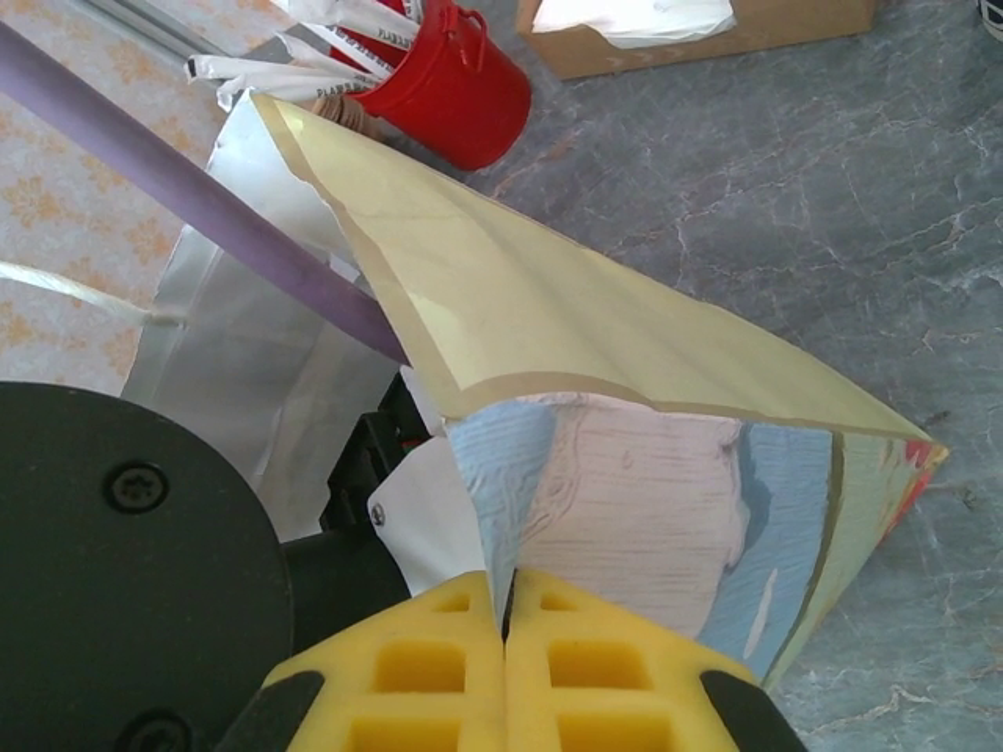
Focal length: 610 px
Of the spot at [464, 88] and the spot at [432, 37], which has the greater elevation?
The spot at [432, 37].
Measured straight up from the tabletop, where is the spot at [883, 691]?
0.0 cm.
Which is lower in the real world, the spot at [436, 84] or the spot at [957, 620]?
The spot at [957, 620].
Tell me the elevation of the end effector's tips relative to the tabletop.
26.1 cm.
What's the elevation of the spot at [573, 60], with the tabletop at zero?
2.3 cm.
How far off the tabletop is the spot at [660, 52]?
1.7 cm.
